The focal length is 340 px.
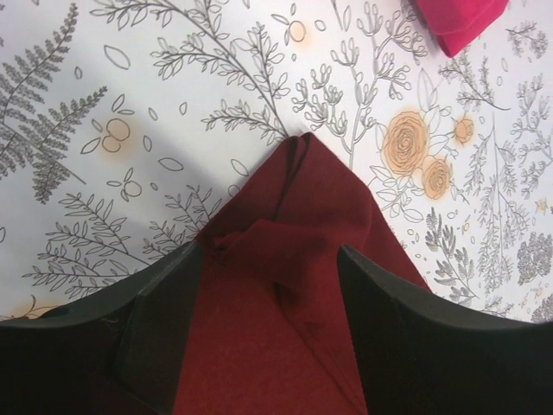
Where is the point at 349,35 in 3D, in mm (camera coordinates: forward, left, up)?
(173, -41, 90)

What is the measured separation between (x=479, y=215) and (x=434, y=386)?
23.8 centimetres

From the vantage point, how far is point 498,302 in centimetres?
30.3

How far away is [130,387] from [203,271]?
0.082 m

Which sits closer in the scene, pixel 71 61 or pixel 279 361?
pixel 71 61

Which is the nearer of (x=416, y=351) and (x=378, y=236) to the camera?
(x=416, y=351)

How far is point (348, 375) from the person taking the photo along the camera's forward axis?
220mm

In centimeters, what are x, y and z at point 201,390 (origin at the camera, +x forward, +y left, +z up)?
(17.4, 3.5, -9.3)

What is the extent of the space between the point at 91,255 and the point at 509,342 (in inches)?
5.54

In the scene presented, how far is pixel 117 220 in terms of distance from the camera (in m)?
0.140

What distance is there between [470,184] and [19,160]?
0.269 m

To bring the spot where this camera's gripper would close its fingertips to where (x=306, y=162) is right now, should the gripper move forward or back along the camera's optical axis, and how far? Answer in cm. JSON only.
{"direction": "forward", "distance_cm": 1.9}

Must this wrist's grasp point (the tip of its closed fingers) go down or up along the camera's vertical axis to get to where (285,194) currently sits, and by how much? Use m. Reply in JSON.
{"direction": "up", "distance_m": 0.026}

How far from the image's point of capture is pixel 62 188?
0.421ft

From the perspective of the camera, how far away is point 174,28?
0.135 meters

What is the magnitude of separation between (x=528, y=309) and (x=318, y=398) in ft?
0.846

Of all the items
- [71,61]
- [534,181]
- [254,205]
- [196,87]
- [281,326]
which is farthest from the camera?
[534,181]

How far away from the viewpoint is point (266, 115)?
16.1 cm

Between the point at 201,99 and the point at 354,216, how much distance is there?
0.099 metres

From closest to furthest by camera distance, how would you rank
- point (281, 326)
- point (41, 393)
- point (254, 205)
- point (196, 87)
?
point (41, 393) < point (196, 87) < point (254, 205) < point (281, 326)

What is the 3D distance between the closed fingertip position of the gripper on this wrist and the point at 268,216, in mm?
24

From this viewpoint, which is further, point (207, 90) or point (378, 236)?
point (378, 236)

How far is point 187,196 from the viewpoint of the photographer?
0.497 feet

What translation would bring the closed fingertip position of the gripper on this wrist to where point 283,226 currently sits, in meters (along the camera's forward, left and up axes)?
(0.018, -0.008, 0.010)

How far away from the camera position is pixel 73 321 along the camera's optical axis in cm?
6.5

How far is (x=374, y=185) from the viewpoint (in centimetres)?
20.3

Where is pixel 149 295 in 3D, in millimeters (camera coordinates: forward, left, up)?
(90, 32, -23)
